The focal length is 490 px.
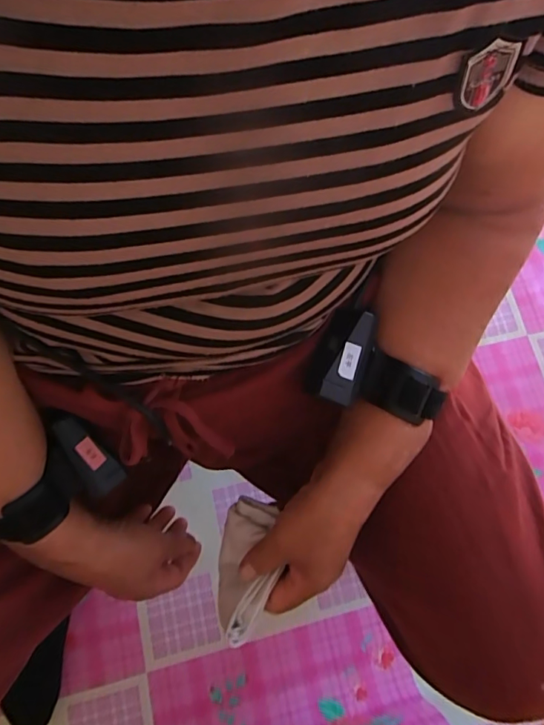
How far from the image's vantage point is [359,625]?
74.5 cm

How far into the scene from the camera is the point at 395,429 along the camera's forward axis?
0.337 meters

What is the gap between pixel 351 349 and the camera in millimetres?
330

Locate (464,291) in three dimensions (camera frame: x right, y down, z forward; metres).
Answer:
(0.133, -0.050, 0.331)

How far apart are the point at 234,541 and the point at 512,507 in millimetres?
210

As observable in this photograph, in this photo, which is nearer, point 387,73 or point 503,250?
point 387,73

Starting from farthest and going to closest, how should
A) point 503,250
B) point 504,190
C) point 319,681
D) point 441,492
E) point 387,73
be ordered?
point 319,681, point 441,492, point 503,250, point 504,190, point 387,73

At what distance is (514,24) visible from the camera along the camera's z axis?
167mm

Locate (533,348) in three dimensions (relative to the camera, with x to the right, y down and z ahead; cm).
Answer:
(45.5, -2.9, 84.8)

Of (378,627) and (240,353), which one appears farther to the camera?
(378,627)

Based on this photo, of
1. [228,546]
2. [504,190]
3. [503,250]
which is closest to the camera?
[504,190]

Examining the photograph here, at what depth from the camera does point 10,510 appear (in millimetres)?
329

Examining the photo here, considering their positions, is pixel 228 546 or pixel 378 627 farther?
pixel 378 627

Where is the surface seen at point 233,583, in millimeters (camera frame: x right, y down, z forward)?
(-29, 167, 397)

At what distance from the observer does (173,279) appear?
0.736 feet

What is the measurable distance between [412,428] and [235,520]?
0.166m

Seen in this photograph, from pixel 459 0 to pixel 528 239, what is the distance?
203 mm

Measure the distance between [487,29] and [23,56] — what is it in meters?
0.160

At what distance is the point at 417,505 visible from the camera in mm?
364

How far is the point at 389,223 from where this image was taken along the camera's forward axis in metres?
0.233

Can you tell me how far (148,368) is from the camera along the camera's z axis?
1.022 ft

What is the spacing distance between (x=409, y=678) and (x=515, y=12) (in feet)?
2.626

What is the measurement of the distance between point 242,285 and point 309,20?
121mm
